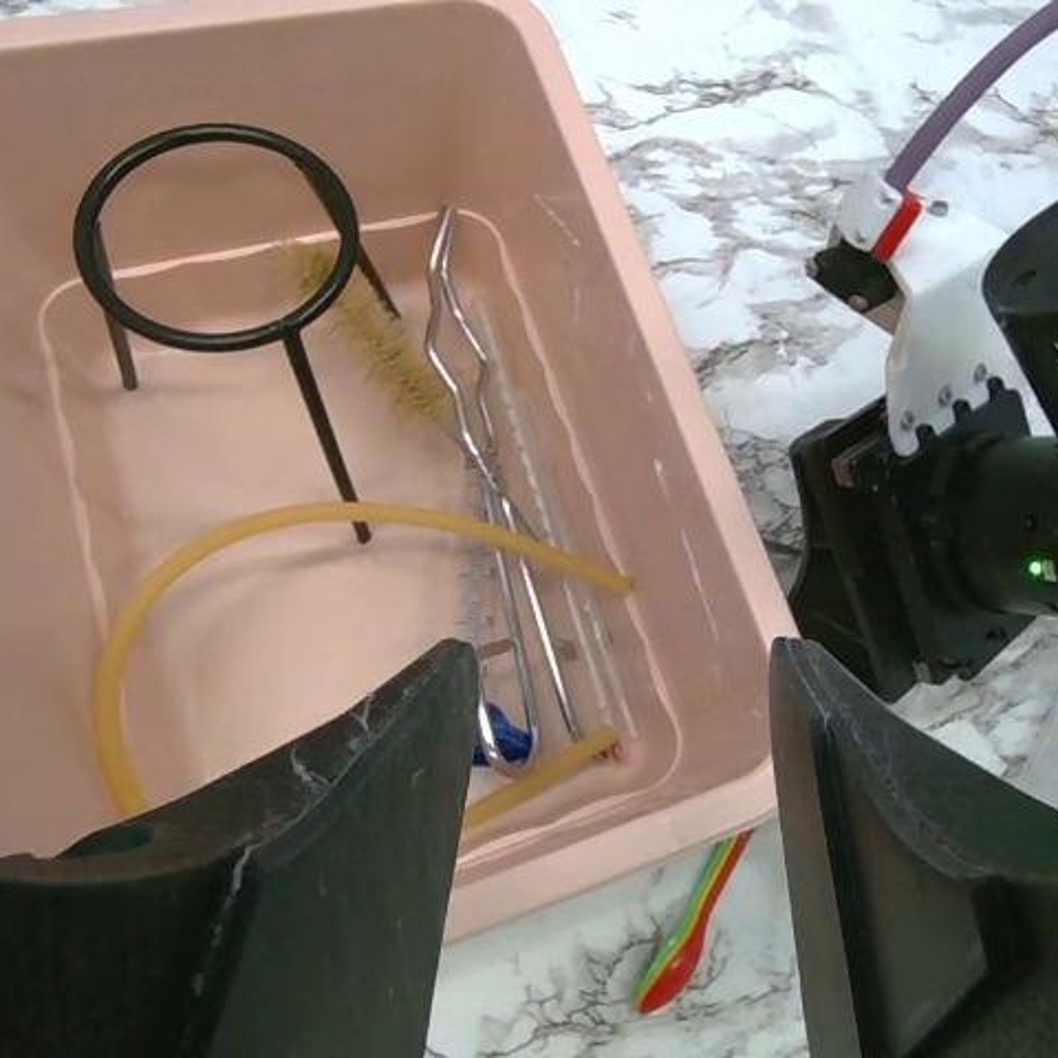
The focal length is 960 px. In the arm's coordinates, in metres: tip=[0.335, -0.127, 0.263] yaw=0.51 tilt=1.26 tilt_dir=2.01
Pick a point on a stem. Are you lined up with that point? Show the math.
Stem: pixel (221, 232)
Where the gripper would land if lowered straight down: (533, 815)
Error right in the image ~ -0.134 m
Error up in the image ~ 0.215 m
Image right, in the arm's axes = (cos(yaw), sin(yaw)) = (cos(0.51), sin(0.51)) = (0.873, 0.488)
Image up, in the arm's axes = (-sin(yaw), cos(yaw)) = (-0.488, 0.873)
Move = error right * image right + error up * image up = -0.134 * (0.873, 0.488) + 0.215 * (-0.488, 0.873) = (-0.222, 0.122) m
New position = tip + move = (0.335, -0.127) + (-0.222, 0.122) = (0.113, -0.005) m
Distance to move = sqrt((-0.222)**2 + 0.122**2) = 0.253 m
Lined up (within 0.02 m)? 0.253 >= 0.02, so no
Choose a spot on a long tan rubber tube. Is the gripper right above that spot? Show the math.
Long tan rubber tube: pixel (221, 536)
Where the gripper would land if lowered straight down: (533, 815)
Error right in the image ~ -0.115 m
Error up in the image ~ 0.091 m
Image right, in the arm's axes = (cos(yaw), sin(yaw)) = (cos(0.51), sin(0.51)) = (0.873, 0.488)
Image up, in the arm's axes = (-sin(yaw), cos(yaw)) = (-0.488, 0.873)
Move = error right * image right + error up * image up = -0.115 * (0.873, 0.488) + 0.091 * (-0.488, 0.873) = (-0.145, 0.023) m
New position = tip + move = (0.335, -0.127) + (-0.145, 0.023) = (0.190, -0.104) m
Distance to move = sqrt((-0.145)**2 + 0.023**2) = 0.147 m
Lined up (within 0.02 m)? 0.147 >= 0.02, so no
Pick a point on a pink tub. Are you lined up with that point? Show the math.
Pink tub: pixel (635, 419)
Where the gripper would land if lowered straight down: (533, 815)
Error right in the image ~ 0.022 m
Error up in the image ~ 0.117 m
Image right, in the arm's axes = (cos(yaw), sin(yaw)) = (cos(0.51), sin(0.51)) = (0.873, 0.488)
Image up, in the arm's axes = (-sin(yaw), cos(yaw)) = (-0.488, 0.873)
Move = error right * image right + error up * image up = 0.022 * (0.873, 0.488) + 0.117 * (-0.488, 0.873) = (-0.038, 0.113) m
New position = tip + move = (0.335, -0.127) + (-0.038, 0.113) = (0.297, -0.014) m
Distance to move = sqrt((-0.038)**2 + 0.113**2) = 0.119 m
Lined up (within 0.02 m)? 0.119 >= 0.02, so no
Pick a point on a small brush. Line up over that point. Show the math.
Small brush: pixel (371, 342)
Where the gripper would land if lowered straight down: (533, 815)
Error right in the image ~ -0.074 m
Error up in the image ~ 0.180 m
Image right, in the arm's axes = (cos(yaw), sin(yaw)) = (cos(0.51), sin(0.51)) = (0.873, 0.488)
Image up, in the arm's axes = (-sin(yaw), cos(yaw)) = (-0.488, 0.873)
Move = error right * image right + error up * image up = -0.074 * (0.873, 0.488) + 0.180 * (-0.488, 0.873) = (-0.152, 0.121) m
New position = tip + move = (0.335, -0.127) + (-0.152, 0.121) = (0.183, -0.006) m
Distance to move = sqrt((-0.152)**2 + 0.121**2) = 0.194 m
Lined up to begin with (within 0.02 m)? 0.194 >= 0.02, so no
